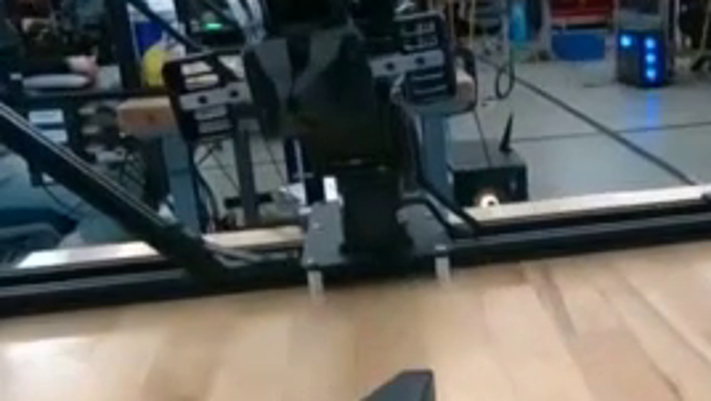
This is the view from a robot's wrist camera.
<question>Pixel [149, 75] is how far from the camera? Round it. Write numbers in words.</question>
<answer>two hundred fourteen centimetres</answer>
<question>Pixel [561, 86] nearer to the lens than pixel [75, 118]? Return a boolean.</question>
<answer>false</answer>
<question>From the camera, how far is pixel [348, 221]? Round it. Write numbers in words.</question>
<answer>seventy-five centimetres</answer>
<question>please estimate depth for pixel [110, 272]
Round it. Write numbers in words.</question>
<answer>eighty centimetres</answer>
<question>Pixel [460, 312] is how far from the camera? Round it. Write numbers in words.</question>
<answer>sixty-six centimetres</answer>
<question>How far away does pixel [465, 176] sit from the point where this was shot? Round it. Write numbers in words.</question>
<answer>two hundred sixty-two centimetres</answer>
